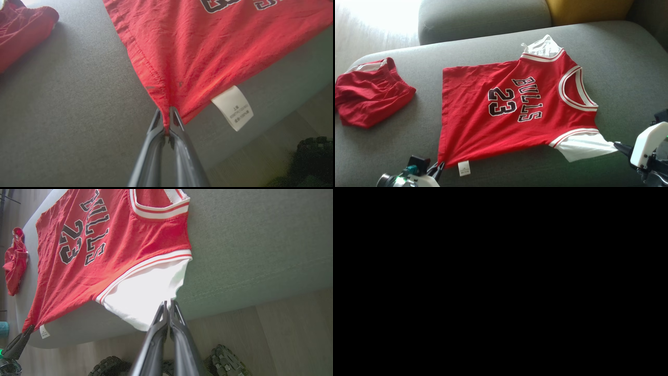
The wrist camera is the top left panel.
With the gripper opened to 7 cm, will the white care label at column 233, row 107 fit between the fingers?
yes
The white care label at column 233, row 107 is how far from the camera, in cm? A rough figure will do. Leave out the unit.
10
